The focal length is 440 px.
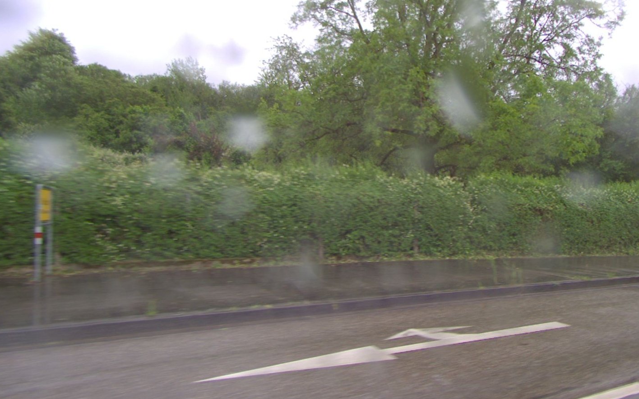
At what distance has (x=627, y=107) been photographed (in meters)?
20.9

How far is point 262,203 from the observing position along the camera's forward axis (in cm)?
1130

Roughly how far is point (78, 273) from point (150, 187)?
223 cm

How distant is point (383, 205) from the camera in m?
12.3

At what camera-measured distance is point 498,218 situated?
13.7m

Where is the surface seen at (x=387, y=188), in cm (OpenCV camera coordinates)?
(195, -30, 1260)

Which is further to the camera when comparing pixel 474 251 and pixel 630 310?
pixel 474 251

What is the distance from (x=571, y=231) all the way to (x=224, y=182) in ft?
38.1

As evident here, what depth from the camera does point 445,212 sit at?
42.7 feet

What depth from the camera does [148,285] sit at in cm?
1013

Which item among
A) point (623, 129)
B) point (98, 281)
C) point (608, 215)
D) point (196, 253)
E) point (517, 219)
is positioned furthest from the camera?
point (623, 129)

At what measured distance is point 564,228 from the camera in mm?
14479

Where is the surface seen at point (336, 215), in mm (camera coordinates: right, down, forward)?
(465, 402, 11778)

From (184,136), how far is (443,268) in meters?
32.5

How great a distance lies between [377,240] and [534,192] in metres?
6.09

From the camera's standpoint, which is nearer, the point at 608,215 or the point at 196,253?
the point at 196,253

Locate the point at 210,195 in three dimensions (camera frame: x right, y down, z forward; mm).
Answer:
(-2601, -92, 10938)

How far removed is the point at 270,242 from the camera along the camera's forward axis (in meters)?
11.2

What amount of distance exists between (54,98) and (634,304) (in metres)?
60.7

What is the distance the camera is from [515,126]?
17.1 m

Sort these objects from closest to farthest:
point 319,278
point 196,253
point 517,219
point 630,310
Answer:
point 630,310 < point 196,253 < point 319,278 < point 517,219

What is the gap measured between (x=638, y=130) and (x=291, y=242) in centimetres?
1929

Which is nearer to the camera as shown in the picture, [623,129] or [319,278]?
[319,278]
